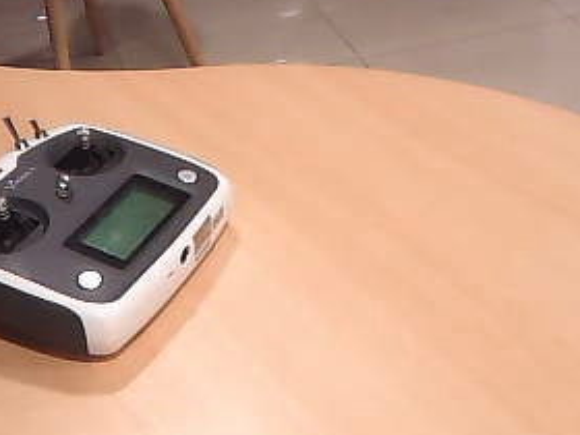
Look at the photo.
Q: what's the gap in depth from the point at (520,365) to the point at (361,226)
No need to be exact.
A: approx. 12cm
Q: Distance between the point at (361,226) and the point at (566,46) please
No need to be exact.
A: approx. 223cm
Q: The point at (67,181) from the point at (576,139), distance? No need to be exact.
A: approx. 39cm
